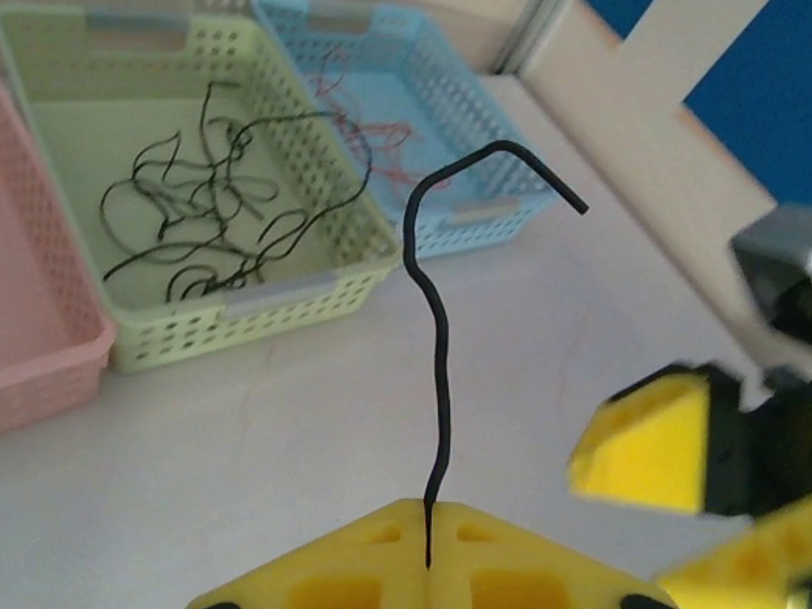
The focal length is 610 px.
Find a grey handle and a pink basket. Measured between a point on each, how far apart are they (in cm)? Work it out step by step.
Grey handle: pixel (260, 299), depth ≈ 38.0 cm
Pink basket: pixel (19, 339), depth ≈ 38.7 cm
Offset in the image plane ≈ 15.9 cm
Depth offset = 38.7 - 38.0 = 0.7 cm
Distance = sqrt(offset in the image plane^2 + depth offset^2) = sqrt(15.9^2 + 0.7^2) = 15.9 cm
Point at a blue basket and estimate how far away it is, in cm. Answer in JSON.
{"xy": [378, 62], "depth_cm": 70.5}
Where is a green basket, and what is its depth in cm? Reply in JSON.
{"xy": [107, 83], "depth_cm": 52.0}
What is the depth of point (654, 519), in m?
0.506
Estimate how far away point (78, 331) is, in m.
0.382
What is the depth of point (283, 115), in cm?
54.6
